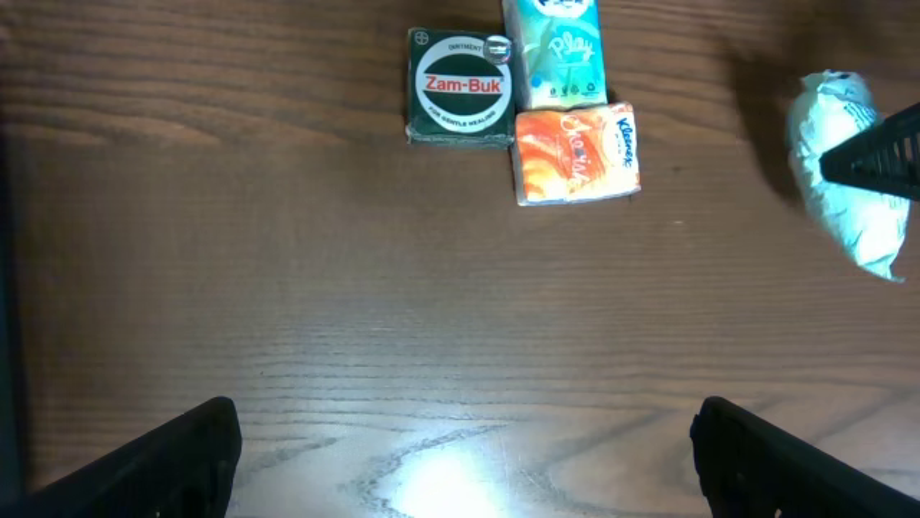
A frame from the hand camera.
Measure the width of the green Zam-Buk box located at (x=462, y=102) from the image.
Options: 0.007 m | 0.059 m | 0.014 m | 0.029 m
0.059 m
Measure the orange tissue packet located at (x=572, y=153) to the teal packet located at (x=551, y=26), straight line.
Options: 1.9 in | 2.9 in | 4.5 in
2.9 in
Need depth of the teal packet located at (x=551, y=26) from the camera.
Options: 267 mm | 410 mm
267 mm
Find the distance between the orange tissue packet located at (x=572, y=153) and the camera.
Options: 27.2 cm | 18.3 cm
27.2 cm
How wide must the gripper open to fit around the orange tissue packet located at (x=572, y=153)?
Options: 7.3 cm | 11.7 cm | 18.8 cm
7.3 cm
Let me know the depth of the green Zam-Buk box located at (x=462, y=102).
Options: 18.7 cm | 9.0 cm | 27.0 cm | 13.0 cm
27.0 cm
